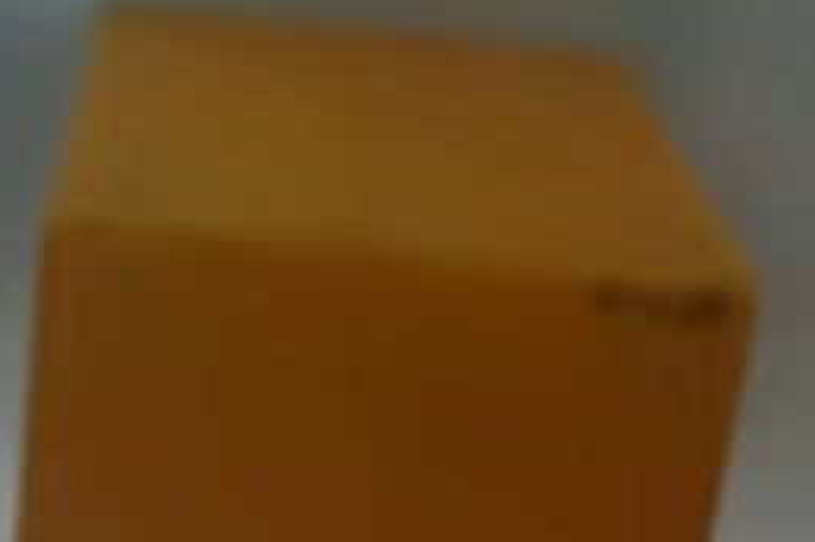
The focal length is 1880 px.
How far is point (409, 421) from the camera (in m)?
0.111
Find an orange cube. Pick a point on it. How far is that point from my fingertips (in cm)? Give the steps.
Where the fingertips would meet: pixel (236, 512), depth: about 12.0 cm
Orange cube: pixel (396, 311), depth: about 10.9 cm
Ahead = object depth - fingertip depth = 10.9 - 12.0 = -1.1 cm
Right of the fingertips: about 0.9 cm
Down from the fingertips: about -1.4 cm
Total distance = sqrt(ahead^2 + right^2 + down^2) = sqrt((-1.1)^2 + 0.9^2 + (-1.4)^2) = 2.0 cm
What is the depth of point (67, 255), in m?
0.109
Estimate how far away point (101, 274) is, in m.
0.109
